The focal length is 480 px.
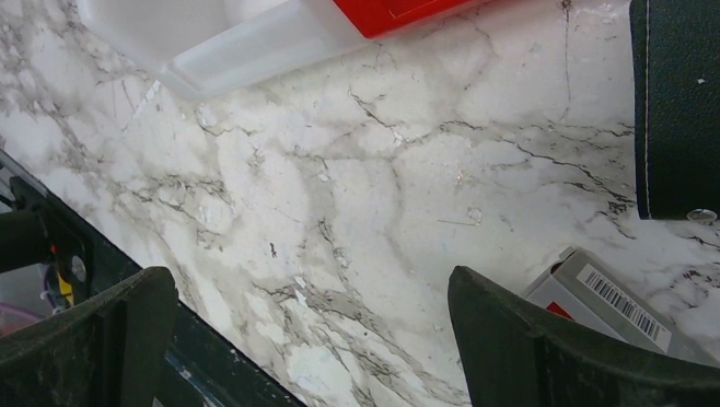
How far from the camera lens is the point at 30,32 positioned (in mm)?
435

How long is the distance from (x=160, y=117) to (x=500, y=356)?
297 millimetres

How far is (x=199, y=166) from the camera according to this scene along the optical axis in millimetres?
311

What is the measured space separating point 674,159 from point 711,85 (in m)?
0.02

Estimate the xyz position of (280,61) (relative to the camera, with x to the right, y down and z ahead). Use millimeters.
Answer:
(-35, -62, 206)

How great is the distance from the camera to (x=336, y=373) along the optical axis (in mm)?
273

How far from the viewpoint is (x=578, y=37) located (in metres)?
0.16

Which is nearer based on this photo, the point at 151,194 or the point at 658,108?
the point at 658,108

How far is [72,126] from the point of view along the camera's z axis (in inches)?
16.51

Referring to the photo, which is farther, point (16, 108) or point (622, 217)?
point (16, 108)

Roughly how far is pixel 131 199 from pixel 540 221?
1.055 feet

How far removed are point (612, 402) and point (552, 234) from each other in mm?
125

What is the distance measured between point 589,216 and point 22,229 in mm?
529

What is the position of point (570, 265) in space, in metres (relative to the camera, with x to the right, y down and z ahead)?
(0.070, 0.021, 0.162)

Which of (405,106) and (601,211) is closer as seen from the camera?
(601,211)

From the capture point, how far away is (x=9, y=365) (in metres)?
0.07

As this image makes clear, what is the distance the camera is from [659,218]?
150 millimetres

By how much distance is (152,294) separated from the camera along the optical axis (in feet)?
0.41

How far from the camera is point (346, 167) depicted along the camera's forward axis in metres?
0.24

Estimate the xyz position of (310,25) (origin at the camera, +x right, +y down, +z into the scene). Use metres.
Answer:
(-0.019, -0.067, 0.179)

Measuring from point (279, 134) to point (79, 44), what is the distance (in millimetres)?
242

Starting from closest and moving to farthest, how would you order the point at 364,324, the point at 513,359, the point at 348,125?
the point at 513,359 < the point at 348,125 < the point at 364,324

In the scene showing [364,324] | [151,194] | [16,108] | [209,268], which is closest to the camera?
[364,324]
